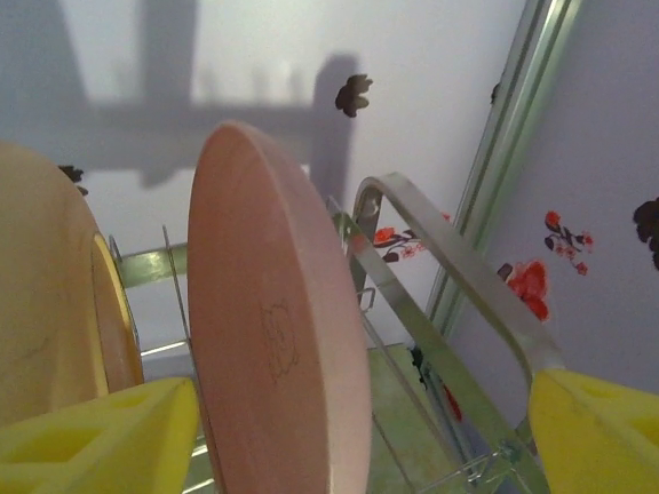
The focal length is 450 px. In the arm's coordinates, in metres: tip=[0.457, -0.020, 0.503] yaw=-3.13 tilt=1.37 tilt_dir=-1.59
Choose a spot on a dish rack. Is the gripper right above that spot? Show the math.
Dish rack: pixel (510, 460)
Spot straight below the gripper: (350, 472)
Error right in the image ≈ 0.090 m
Error up in the image ≈ 0.053 m
Image right, in the arm's axes = (cos(yaw), sin(yaw)) = (cos(-3.13), sin(-3.13)) = (-1.000, -0.012)
Image up, in the arm's axes = (-sin(yaw), cos(yaw)) = (0.012, -1.000)
Move = error right * image right + error up * image up = 0.090 * (-1.000, -0.012) + 0.053 * (0.012, -1.000) = (-0.089, -0.054) m
Target = tip + move = (0.457, -0.020) + (-0.089, -0.054) = (0.368, -0.074) m
Length of the move = sqrt((-0.089)^2 + (-0.054)^2) = 0.104 m
Lined up (within 0.02 m)? 0.104 >= 0.02, so no
